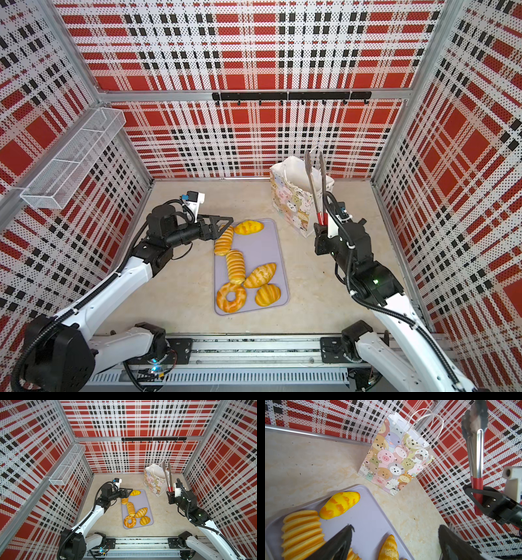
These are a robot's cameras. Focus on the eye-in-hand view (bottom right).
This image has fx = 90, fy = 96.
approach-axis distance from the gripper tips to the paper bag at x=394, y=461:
11 in
